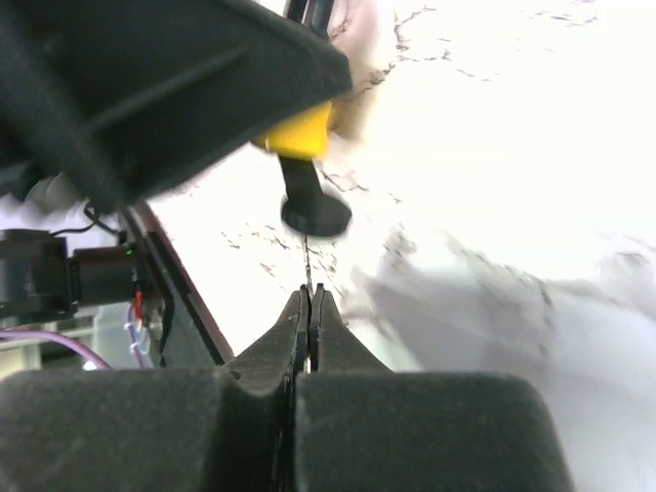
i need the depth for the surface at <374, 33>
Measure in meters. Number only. 0.150
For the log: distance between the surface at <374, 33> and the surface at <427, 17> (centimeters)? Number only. 2.5
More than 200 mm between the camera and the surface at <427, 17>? no
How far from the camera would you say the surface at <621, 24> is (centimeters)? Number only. 9.0
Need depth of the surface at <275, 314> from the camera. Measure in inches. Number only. 8.8
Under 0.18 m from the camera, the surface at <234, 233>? no
